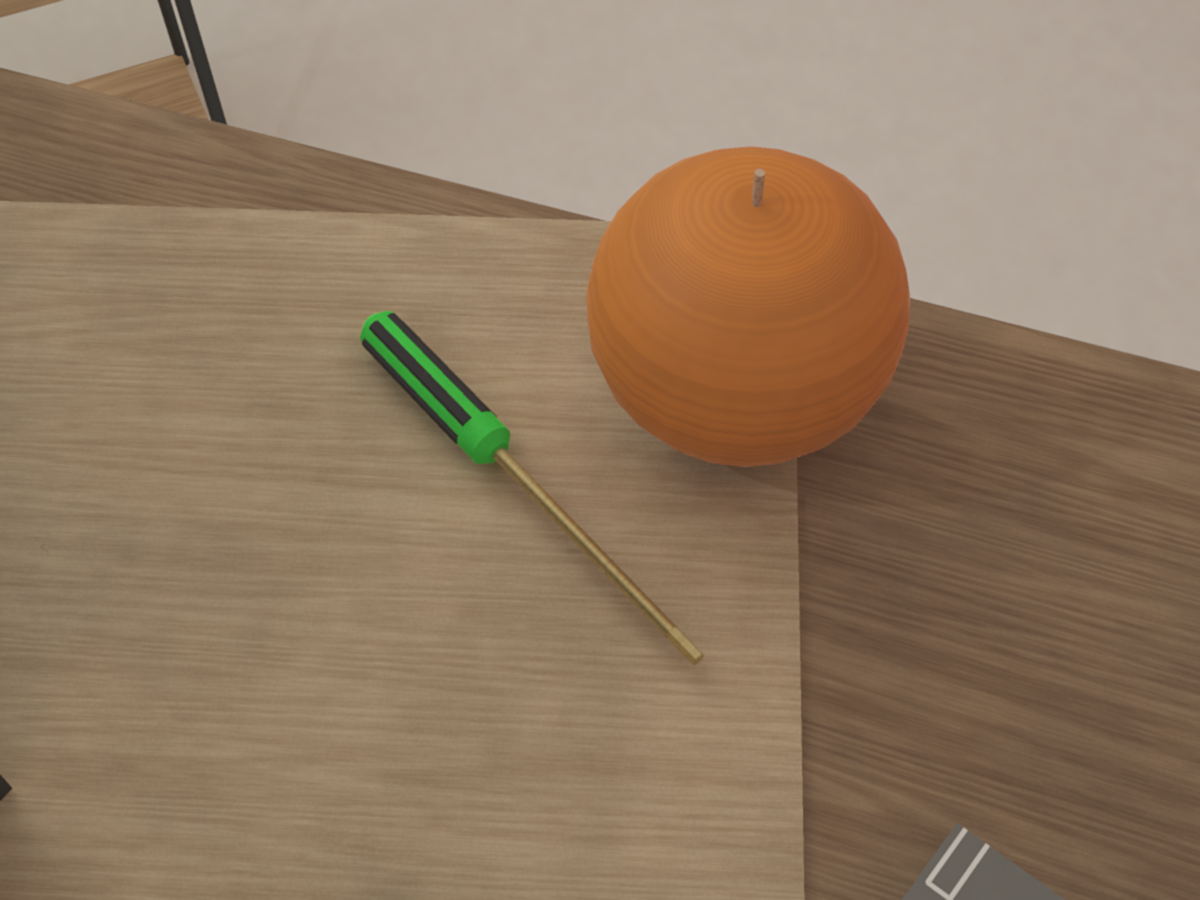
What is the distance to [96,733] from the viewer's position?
0.370 metres

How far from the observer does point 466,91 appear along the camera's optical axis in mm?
1712

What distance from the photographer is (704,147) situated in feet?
5.429

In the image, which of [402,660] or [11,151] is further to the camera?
[11,151]

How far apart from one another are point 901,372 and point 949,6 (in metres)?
1.479

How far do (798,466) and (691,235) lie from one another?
0.085 meters

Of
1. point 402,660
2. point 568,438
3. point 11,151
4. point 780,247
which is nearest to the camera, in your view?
point 780,247

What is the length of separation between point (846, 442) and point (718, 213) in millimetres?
89

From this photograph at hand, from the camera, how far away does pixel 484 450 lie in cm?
40.4

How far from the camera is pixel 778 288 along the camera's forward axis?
353mm

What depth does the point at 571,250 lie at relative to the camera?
458 mm

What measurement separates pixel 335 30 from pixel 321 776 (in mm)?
1546

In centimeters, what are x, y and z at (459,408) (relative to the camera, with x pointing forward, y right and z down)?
(40.7, -3.8, -1.1)

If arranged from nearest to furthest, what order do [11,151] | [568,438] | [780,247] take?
1. [780,247]
2. [568,438]
3. [11,151]

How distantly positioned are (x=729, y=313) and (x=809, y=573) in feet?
0.264

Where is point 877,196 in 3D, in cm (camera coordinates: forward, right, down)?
(160.8, 29.7, -27.2)

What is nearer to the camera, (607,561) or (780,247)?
(780,247)

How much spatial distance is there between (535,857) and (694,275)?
0.465 feet

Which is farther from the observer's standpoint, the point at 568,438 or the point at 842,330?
the point at 568,438

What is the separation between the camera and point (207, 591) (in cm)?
39.2

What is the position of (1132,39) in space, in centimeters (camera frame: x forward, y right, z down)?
(174.4, 61.9, -47.7)

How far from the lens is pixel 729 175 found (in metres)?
0.369

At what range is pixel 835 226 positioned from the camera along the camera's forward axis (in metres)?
0.362
